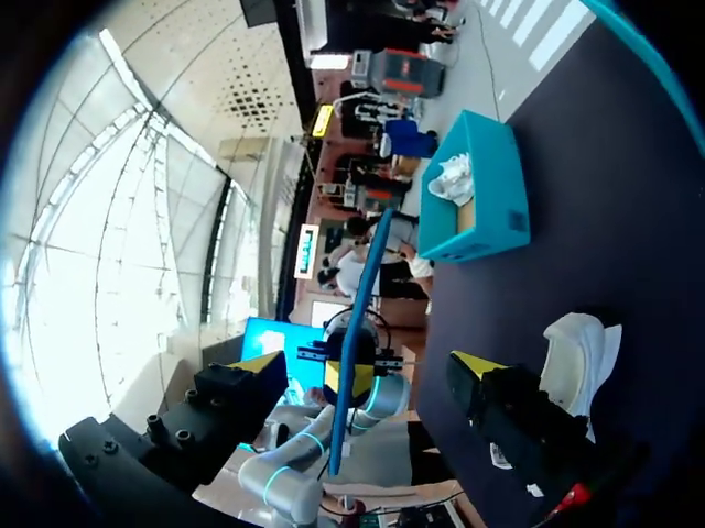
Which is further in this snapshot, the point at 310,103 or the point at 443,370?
the point at 310,103

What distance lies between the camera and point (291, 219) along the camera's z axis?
271.49 inches

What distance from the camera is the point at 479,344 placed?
52.9 centimetres

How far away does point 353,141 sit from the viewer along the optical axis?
20.657ft

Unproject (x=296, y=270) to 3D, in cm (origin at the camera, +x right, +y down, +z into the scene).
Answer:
(-216.9, -1.5, 686.5)

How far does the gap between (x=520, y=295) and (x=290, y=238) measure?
712.0cm

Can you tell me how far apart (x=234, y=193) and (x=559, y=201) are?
21.273 ft

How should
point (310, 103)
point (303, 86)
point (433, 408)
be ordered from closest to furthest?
point (433, 408), point (303, 86), point (310, 103)

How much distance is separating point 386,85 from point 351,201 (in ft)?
10.157

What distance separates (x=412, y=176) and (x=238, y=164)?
447.2cm

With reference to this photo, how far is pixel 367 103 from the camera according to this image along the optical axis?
430.1cm

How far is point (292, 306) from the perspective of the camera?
6738mm

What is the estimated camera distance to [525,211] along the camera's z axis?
380mm

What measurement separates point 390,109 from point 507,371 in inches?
221.33

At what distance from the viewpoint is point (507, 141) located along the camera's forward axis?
15.60 inches

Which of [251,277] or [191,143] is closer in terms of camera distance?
[191,143]

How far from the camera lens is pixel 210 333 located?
470.8cm

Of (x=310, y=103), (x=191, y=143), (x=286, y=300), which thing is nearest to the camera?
(x=191, y=143)

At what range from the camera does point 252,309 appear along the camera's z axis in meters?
6.095

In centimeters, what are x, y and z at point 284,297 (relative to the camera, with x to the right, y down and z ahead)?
(-252.2, 82.1, 670.2)

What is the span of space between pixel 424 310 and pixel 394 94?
143.52 inches

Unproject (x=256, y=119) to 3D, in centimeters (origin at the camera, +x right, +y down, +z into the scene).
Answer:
(-285.0, -386.0, 448.8)

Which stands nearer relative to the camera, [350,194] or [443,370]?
[443,370]
